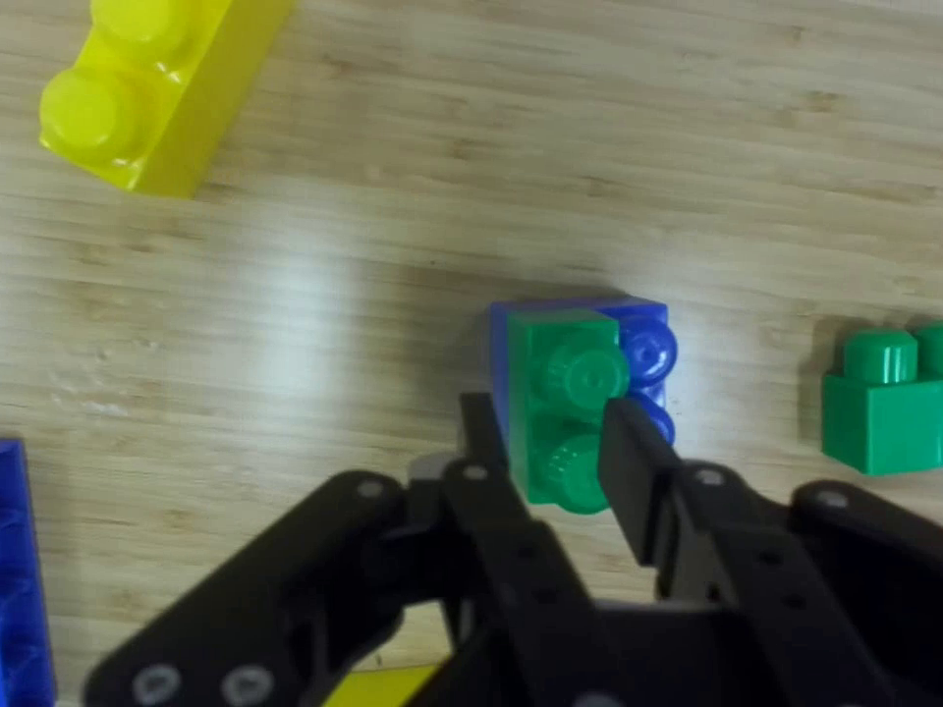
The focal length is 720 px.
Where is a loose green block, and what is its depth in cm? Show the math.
Pixel: (917, 423)
Opposite edges: (910, 331), (925, 471)
Apparent size = sqrt((925 - 910)^2 + (471 - 331)^2) = 141 px
Actual size: about 6.0 cm
Distance from the camera = focal length * actual size / apparent size = 720 * 6.0 / 141 = 30.6 cm
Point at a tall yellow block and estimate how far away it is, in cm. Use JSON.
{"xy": [215, 99], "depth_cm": 25.4}
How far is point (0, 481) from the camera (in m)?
0.300
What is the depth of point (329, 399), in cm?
31.7
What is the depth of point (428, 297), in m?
0.311
